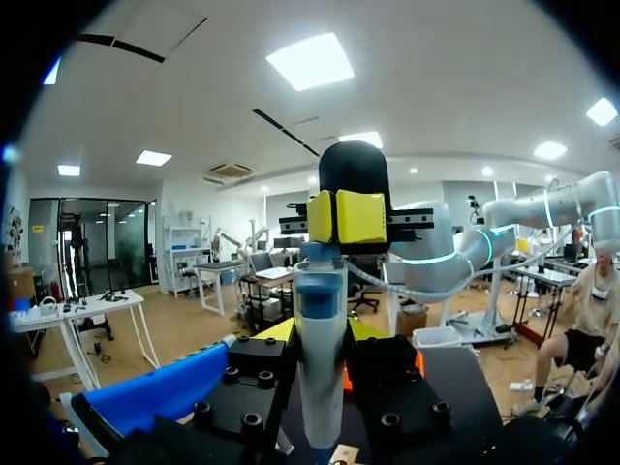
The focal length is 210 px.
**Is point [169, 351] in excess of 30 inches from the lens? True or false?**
True

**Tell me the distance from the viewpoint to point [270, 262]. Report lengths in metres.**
2.528 metres

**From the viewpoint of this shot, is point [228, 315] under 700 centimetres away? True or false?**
True

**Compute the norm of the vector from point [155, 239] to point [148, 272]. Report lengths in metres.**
1.265 metres

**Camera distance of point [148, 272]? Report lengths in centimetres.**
416.5 centimetres

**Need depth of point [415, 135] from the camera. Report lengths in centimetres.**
251.6 centimetres

